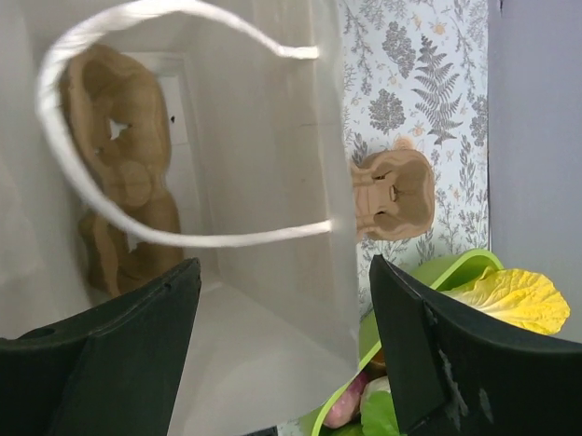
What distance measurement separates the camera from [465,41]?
1.836 feet

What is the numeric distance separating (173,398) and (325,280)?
82 mm

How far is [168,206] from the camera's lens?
0.35 m

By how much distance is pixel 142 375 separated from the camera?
0.299 ft

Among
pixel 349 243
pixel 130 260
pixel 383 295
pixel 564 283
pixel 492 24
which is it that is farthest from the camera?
pixel 492 24

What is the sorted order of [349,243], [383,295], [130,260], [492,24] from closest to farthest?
[383,295], [349,243], [130,260], [492,24]

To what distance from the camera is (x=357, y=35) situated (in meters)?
0.47

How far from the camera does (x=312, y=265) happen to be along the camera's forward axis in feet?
0.59

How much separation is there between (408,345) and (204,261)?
28.1cm

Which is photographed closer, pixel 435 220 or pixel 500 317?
pixel 500 317

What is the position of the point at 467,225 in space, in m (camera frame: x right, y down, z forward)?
(0.279, 0.013, 0.579)

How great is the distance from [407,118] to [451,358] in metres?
0.48

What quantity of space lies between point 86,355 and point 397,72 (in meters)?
0.52

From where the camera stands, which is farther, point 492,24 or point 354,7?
point 492,24

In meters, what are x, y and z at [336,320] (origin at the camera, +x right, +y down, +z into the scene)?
(0.021, 0.046, 0.166)

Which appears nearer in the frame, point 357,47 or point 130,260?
point 130,260

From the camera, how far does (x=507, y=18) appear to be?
0.58 m

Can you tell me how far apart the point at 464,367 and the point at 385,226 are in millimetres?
372

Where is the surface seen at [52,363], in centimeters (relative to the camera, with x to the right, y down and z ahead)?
(-3.8, 2.3, 5.7)

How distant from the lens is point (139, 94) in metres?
0.33

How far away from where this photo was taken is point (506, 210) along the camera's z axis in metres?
0.59

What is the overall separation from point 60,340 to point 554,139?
640mm

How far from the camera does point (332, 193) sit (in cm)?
15.8
